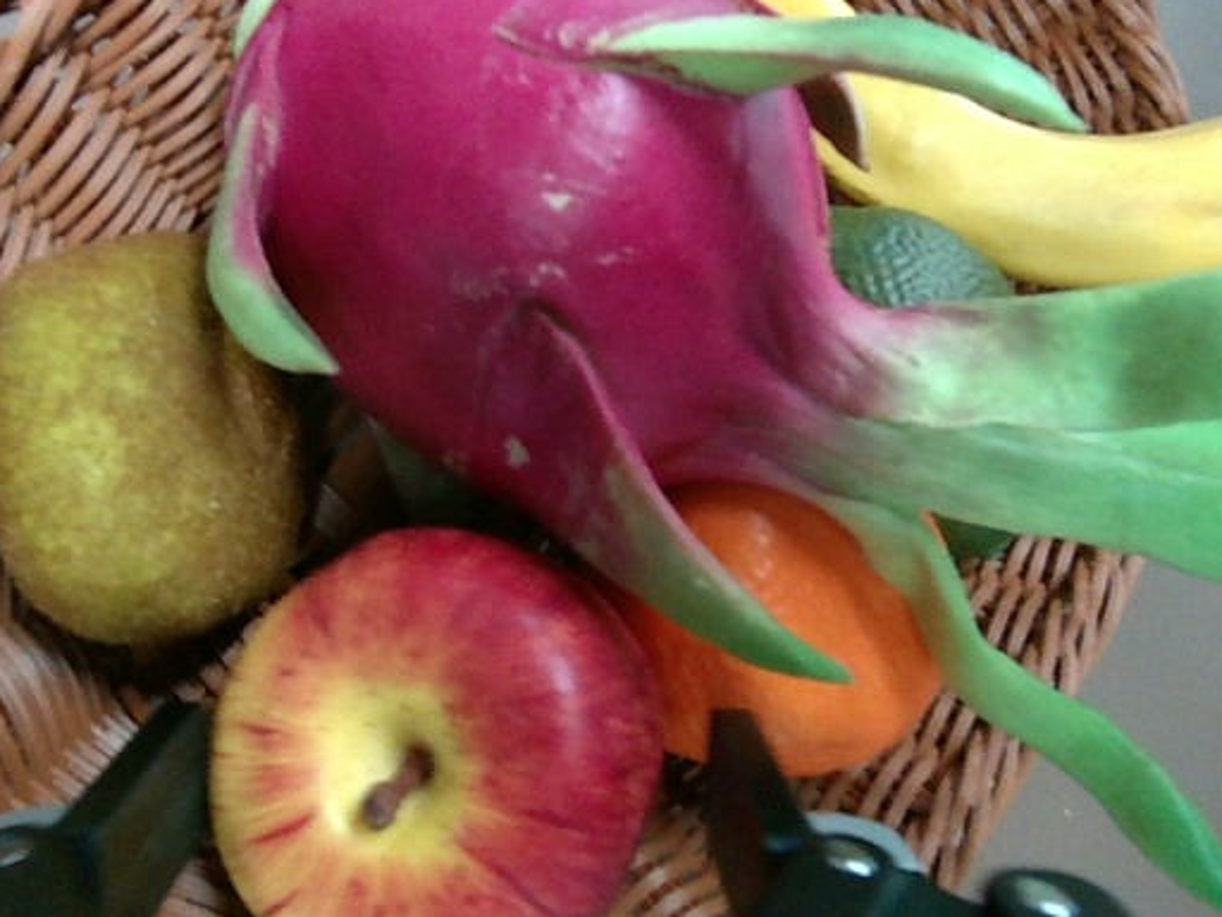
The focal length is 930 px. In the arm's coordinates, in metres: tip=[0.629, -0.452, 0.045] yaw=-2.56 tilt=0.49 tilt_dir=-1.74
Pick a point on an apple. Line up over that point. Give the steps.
Apple: at (433, 777)
Going straight down, the gripper lands at: (460, 768)
Offset right in the image ≈ -0.013 m
Offset up in the image ≈ 0.002 m
Image right, in the arm's axes = (cos(yaw), sin(yaw)) = (cos(-2.56), sin(-2.56)) = (-0.836, -0.549)
Image up, in the arm's axes = (-sin(yaw), cos(yaw)) = (0.549, -0.836)
Move = offset right · image right + offset up · image up = -0.013 · (-0.836, -0.549) + 0.002 · (0.549, -0.836) = (0.012, 0.005) m
New position = tip + move = (0.629, -0.452) + (0.012, 0.005) = (0.641, -0.447) m
Distance to move = √(0.012² + 0.005²) = 0.013 m
Lined up already (within 0.02 m)? 0.013 < 0.02, so yes
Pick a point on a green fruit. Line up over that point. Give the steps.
Green fruit: at (137, 438)
Going straight down, the gripper lands at: (460, 768)
Offset right in the image ≈ -0.057 m
Offset up in the image ≈ 0.050 m
Image right, in the arm's axes = (cos(yaw), sin(yaw)) = (cos(-2.56), sin(-2.56)) = (-0.836, -0.549)
Image up, in the arm's axes = (-sin(yaw), cos(yaw)) = (0.549, -0.836)
Move = offset right · image right + offset up · image up = -0.057 · (-0.836, -0.549) + 0.050 · (0.549, -0.836) = (0.075, -0.011) m
New position = tip + move = (0.629, -0.452) + (0.075, -0.011) = (0.704, -0.463) m
Distance to move = √(0.075² + (-0.011)²) = 0.076 m
Lined up already (within 0.02 m)? 0.076 ≥ 0.02, so no
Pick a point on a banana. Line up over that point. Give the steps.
Banana: at (1070, 211)
Going straight down, the gripper lands at: (460, 768)
Offset right in the image ≈ 0.146 m
Offset up in the image ≈ 0.122 m
Image right, in the arm's axes = (cos(yaw), sin(yaw)) = (cos(-2.56), sin(-2.56)) = (-0.836, -0.549)
Image up, in the arm's axes = (-sin(yaw), cos(yaw)) = (0.549, -0.836)
Move = offset right · image right + offset up · image up = 0.146 · (-0.836, -0.549) + 0.122 · (0.549, -0.836) = (-0.055, -0.182) m
New position = tip + move = (0.629, -0.452) + (-0.055, -0.182) = (0.574, -0.634) m
Distance to move = √((-0.055)² + (-0.182)²) = 0.190 m
Lined up already (within 0.02 m)? 0.190 ≥ 0.02, so no
